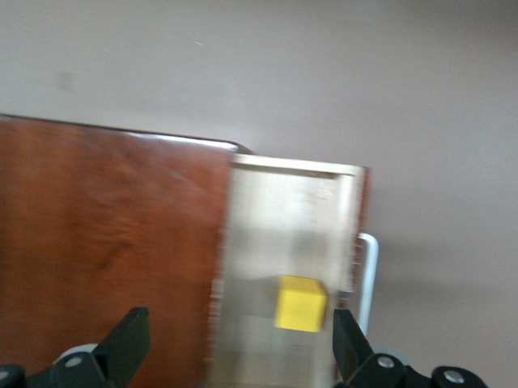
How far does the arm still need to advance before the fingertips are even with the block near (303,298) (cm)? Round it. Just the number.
20
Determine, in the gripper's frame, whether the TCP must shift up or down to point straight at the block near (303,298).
down
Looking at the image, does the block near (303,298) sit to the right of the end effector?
yes
